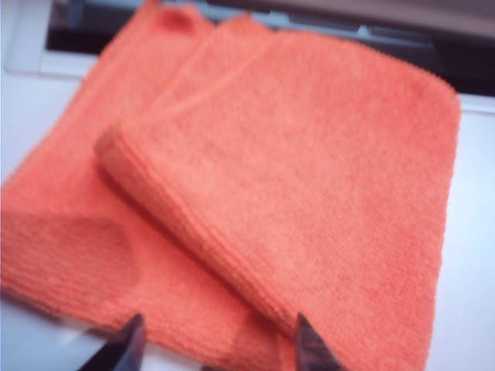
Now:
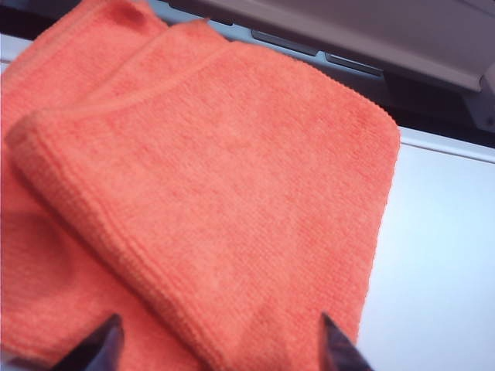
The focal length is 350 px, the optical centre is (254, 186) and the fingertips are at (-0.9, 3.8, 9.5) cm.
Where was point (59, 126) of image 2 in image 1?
[140, 131]
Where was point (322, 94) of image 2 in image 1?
[373, 71]
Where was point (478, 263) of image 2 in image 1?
out of view
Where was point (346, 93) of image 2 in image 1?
[398, 65]
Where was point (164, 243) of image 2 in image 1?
[240, 230]
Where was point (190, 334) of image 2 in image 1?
[273, 311]
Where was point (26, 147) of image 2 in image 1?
[114, 153]
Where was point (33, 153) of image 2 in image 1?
[121, 157]
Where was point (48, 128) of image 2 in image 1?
[131, 134]
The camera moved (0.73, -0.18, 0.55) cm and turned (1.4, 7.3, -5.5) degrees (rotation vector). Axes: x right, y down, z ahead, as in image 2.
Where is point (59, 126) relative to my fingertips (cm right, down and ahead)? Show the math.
In image 1: (140, 131)
Lens distortion: small
With the camera's turn undone = (140, 131) rotated by (-1.4, -7.3, 5.5) degrees = (95, 124)
Parallax in x = 95 - 59 = 36 px
Pixels from centre = 95 - 254 = -159 px
Depth = (focal length * move right - pixels from centre * move ahead) / parallax = (350 * 0.73 - (-159) * 0.55) / 36 = (255.5 - (-87.45)) / 36 = 342.95 / 36 = 9.5 cm
Right of the camera = (x - centre x) * depth / focal length = (59 - 254) * 9.5 / 350 = -5.3 cm
Down from the camera = (y - centre y) * depth / focal length = (126 - 186) * 9.5 / 350 = -1.6 cm
Offset = (right, down, depth) - fingertips = (-5.3, -1.6, 9.5) - (-0.9, 3.8, 9.5) = (-4.4, -5.4, 0.0) cm
Between the fingers? no
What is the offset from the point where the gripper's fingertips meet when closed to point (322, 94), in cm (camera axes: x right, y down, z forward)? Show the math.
In image 1: (373, 71)
Lens distortion: small
With the camera's turn undone = (373, 71) rotated by (-1.4, -7.3, 5.5) degrees = (334, 94)
Parallax in x = 334 - 322 = 12 px
Pixels from centre = 334 - 254 = 80 px
Depth = (focal length * move right - pixels from centre * move ahead) / parallax = (350 * 0.73 - 80 * 0.55) / 12 = (255.5 - 44) / 12 = 211.5 / 12 = 17.6 cm
Right of the camera = (x - centre x) * depth / focal length = (322 - 254) * 17.6 / 350 = 3.4 cm
Down from the camera = (y - centre y) * depth / focal length = (94 - 186) * 17.6 / 350 = -4.6 cm
Offset = (right, down, depth) - fingertips = (3.4, -4.6, 17.6) - (-0.9, 3.8, 9.5) = (4.3, -8.4, 8.1) cm
Between the fingers? no
